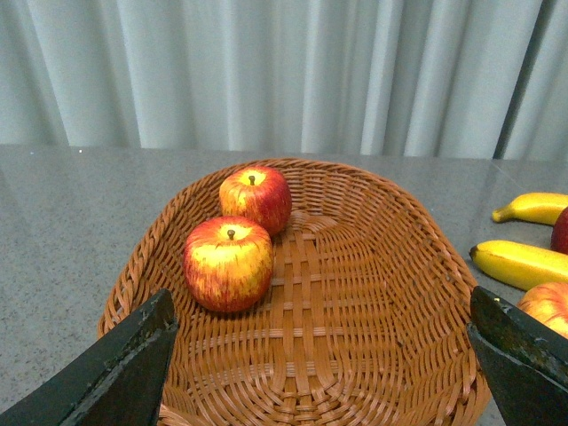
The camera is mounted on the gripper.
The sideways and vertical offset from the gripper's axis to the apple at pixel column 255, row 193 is 3.5 cm to the left and 7.4 cm down.
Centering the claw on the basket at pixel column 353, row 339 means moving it 4.3 cm to the right and 13.8 cm down.
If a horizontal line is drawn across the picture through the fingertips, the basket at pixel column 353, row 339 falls below it.
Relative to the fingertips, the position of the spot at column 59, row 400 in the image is lower.
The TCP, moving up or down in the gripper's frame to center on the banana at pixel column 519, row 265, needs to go 12.7 cm down.
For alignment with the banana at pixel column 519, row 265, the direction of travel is right.
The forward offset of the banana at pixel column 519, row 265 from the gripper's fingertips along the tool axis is 17.6 cm.
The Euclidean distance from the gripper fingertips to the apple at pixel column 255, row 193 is 23.2 cm.
